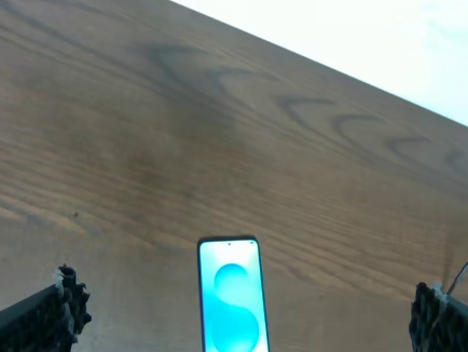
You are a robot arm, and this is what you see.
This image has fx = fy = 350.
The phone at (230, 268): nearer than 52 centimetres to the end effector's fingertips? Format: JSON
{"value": true}
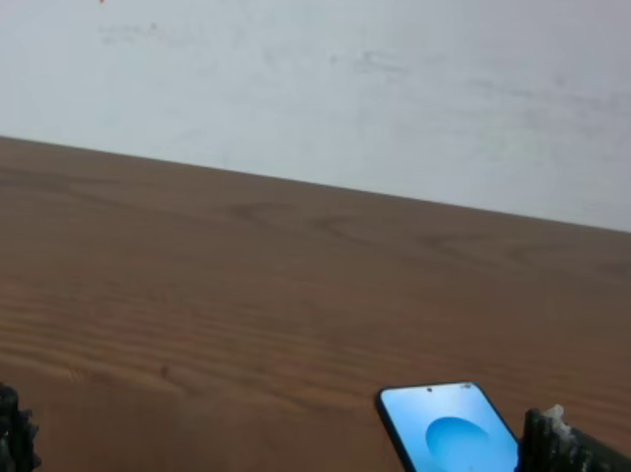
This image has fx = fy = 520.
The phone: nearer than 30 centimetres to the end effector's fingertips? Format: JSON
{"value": true}
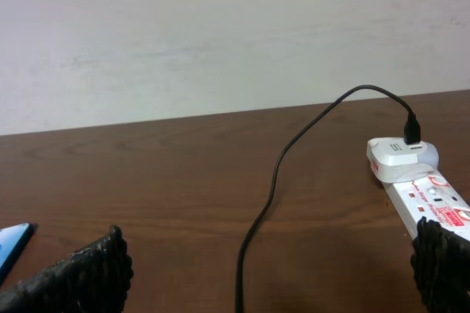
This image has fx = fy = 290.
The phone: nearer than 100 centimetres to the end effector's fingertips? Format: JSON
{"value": true}
